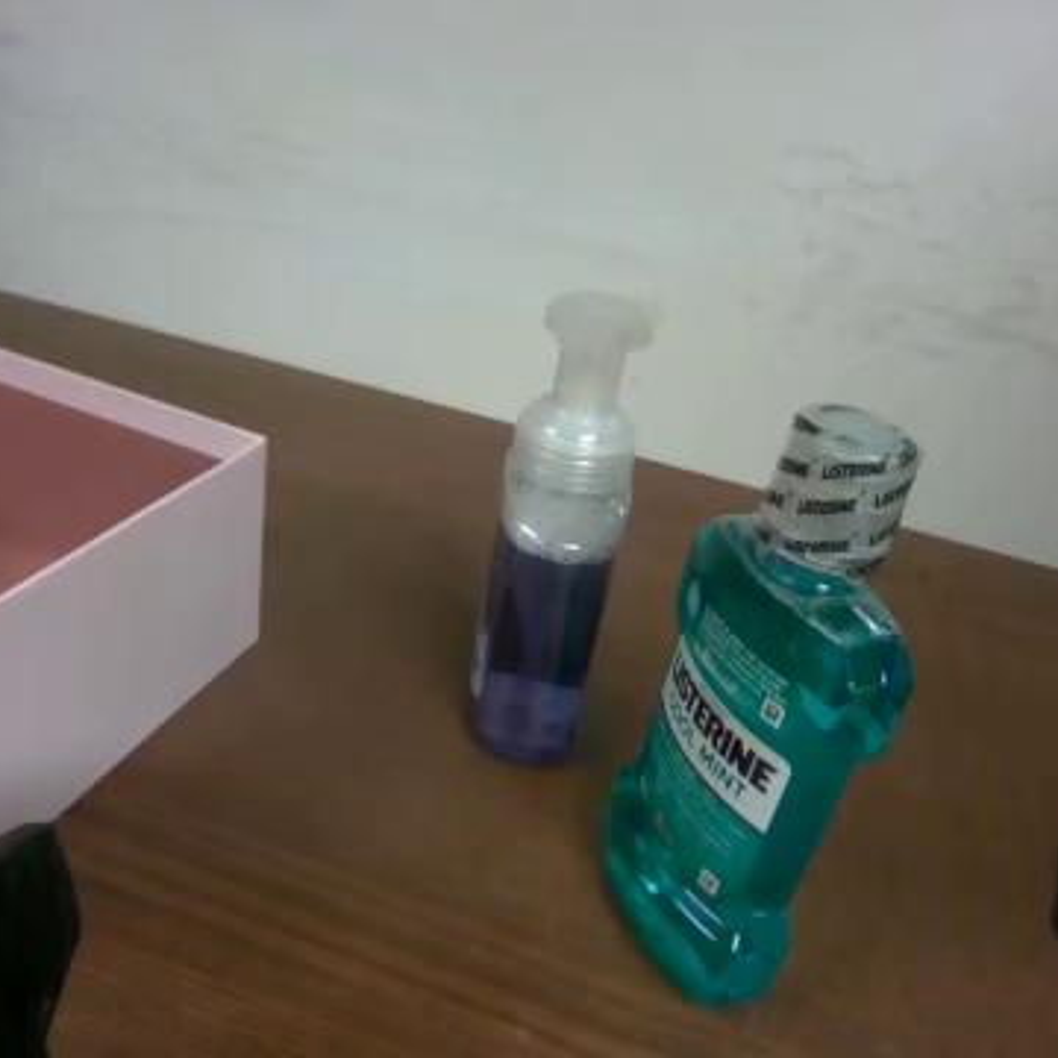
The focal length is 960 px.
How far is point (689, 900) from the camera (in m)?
0.274
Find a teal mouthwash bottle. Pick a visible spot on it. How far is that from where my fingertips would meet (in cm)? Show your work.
Where the fingertips would meet: at (530, 876), depth ≈ 9.5 cm
Teal mouthwash bottle: at (786, 692), depth ≈ 23.0 cm
Forward = object depth - fingertip depth = 23.0 - 9.5 = 13.5 cm
Right of the fingertips ≈ 6.1 cm
Down from the fingertips ≈ 0.5 cm
Total distance = √(forward² + right² + down²) = √(13.5² + 6.1² + 0.5²) = 14.8 cm
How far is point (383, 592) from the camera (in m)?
0.442
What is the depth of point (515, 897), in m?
0.304
